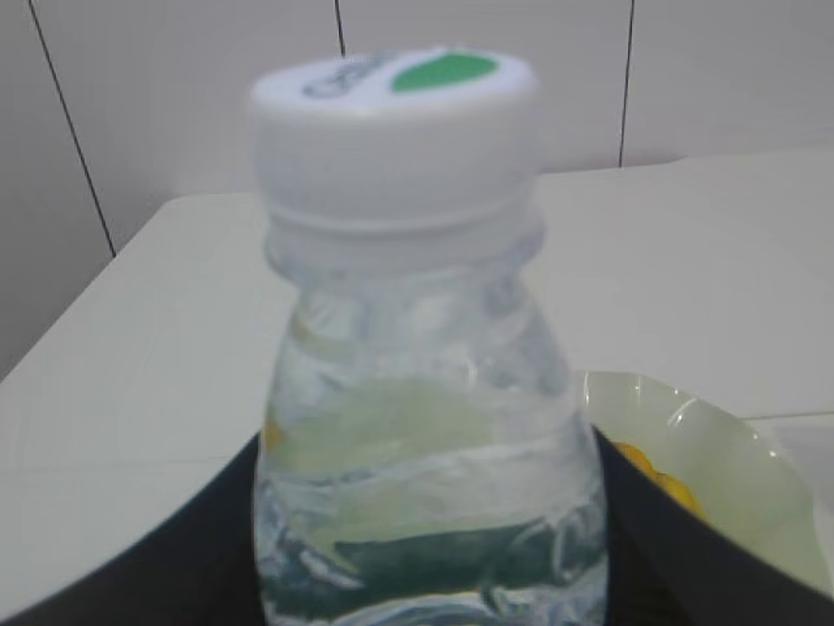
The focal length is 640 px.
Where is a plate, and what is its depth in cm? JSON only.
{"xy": [757, 501], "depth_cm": 34.2}
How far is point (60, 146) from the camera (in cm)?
95.2
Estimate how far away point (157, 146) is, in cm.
95.0
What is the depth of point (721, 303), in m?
0.599
